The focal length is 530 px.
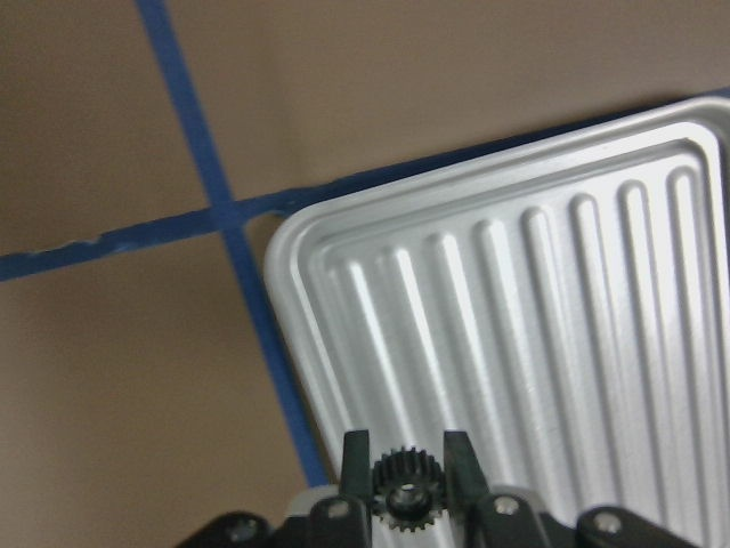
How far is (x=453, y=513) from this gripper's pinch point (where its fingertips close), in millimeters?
27

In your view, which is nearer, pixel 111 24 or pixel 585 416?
pixel 111 24

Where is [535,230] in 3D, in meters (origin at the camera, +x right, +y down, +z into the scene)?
(0.068, -0.018, 0.216)

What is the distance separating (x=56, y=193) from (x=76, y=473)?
13.0 cm

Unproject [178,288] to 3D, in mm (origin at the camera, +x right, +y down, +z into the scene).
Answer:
(-78, 6, 219)

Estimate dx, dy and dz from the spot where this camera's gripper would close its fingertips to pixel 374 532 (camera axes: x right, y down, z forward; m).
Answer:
(-0.008, 0.067, 0.096)

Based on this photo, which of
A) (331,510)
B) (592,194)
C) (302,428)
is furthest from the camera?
(302,428)

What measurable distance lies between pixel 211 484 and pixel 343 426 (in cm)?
7.0

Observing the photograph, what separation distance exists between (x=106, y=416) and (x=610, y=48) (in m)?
0.26

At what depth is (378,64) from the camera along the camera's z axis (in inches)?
7.72

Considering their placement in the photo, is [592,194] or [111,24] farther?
[592,194]

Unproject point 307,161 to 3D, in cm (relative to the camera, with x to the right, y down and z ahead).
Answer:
(-2.3, -4.4, 20.6)

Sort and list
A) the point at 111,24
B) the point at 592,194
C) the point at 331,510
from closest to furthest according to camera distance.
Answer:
the point at 331,510 → the point at 111,24 → the point at 592,194

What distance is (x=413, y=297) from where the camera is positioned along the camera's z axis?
0.22 meters

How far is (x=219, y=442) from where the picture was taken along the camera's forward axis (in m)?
0.24

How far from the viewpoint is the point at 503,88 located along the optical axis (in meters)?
0.20

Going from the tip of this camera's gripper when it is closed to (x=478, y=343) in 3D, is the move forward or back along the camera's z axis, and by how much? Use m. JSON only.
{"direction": "forward", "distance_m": 0.070}

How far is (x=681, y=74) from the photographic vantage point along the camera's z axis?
0.661 feet

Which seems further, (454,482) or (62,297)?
(62,297)

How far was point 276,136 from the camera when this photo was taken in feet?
0.66

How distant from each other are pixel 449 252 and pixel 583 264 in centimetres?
5.7

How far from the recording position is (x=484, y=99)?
0.660ft

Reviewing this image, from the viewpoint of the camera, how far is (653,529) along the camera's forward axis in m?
0.10

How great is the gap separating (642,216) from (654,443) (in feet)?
0.36

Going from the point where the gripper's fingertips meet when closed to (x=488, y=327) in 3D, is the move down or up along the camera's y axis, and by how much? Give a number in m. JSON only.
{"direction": "up", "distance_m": 0.035}

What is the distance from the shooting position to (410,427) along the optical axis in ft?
0.79

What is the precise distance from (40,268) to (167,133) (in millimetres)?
78
